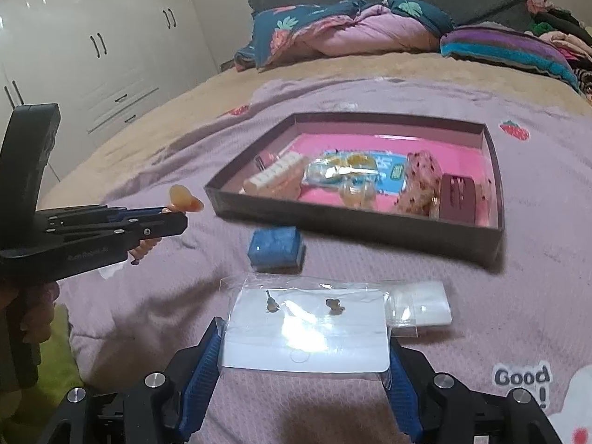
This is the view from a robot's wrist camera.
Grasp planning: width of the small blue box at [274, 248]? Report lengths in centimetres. 4.7 cm.
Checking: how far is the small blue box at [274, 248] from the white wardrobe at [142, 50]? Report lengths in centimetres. 262.4 cm.
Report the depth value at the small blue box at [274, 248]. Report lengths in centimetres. 23.9 cm.
